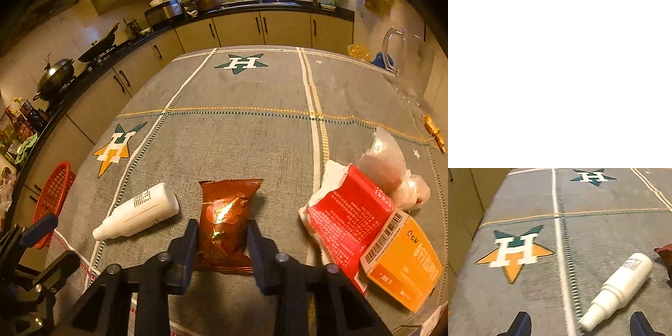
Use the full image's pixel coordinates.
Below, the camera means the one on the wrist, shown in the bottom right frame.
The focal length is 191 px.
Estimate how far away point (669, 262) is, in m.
0.20
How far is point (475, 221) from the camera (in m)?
1.39
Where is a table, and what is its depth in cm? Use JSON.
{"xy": [613, 208], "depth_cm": 31.0}
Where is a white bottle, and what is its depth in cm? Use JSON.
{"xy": [618, 290], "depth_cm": 16.8}
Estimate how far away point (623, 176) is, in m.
0.41
